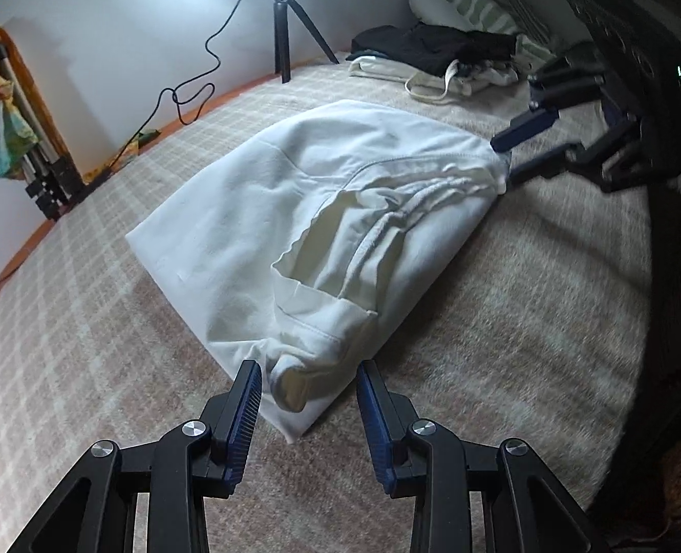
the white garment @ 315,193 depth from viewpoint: 18.1 cm
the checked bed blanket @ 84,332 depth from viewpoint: 17.0 cm
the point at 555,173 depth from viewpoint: 16.3 cm
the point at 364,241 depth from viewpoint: 14.8 cm
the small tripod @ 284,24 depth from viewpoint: 38.7 cm
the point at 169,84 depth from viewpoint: 39.0 cm
